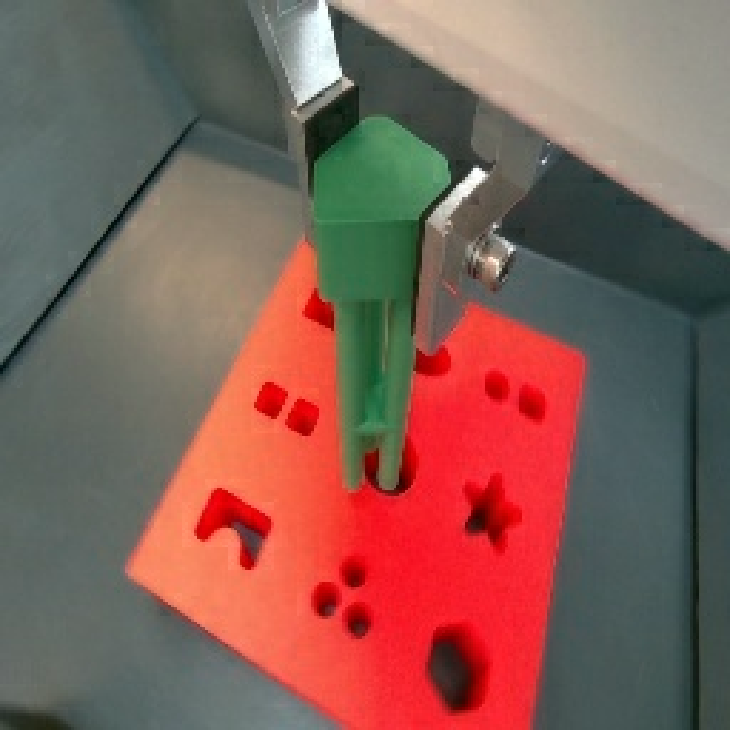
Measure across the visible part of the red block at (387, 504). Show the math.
Actual size ~ 22.6 cm
Opposite edges: (207, 421), (552, 580)
Apparent size = sqrt((552 - 207)**2 + (580 - 421)**2) = 380 px
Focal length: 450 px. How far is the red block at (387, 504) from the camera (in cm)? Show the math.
Distance from the camera = focal length * actual size / apparent size = 450 * 22.6 / 380 = 26.8 cm
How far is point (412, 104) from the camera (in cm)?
40.0
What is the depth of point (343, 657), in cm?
24.0
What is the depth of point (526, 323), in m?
0.395
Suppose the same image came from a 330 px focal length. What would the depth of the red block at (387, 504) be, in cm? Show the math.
Distance from the camera = focal length * actual size / apparent size = 330 * 22.6 / 380 = 19.6 cm
